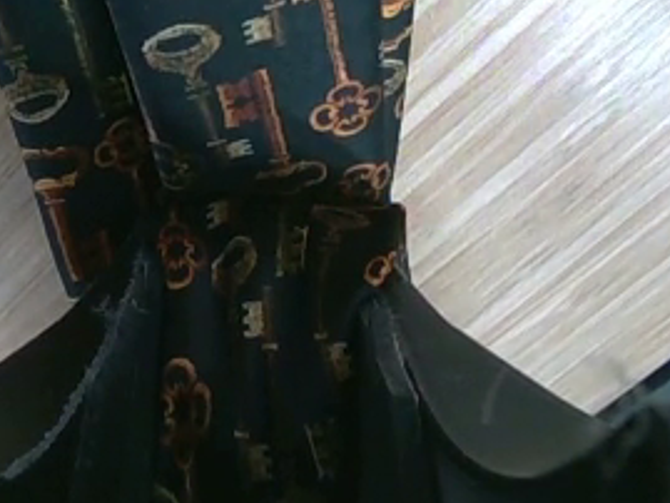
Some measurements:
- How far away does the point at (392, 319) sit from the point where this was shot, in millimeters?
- around 106mm
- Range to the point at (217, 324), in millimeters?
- around 123mm
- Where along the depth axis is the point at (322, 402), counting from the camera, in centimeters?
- around 12.5cm
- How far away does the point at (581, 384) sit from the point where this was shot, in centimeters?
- around 24.2cm
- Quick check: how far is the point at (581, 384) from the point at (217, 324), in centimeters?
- around 14.2cm
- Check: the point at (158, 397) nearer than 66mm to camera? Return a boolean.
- false
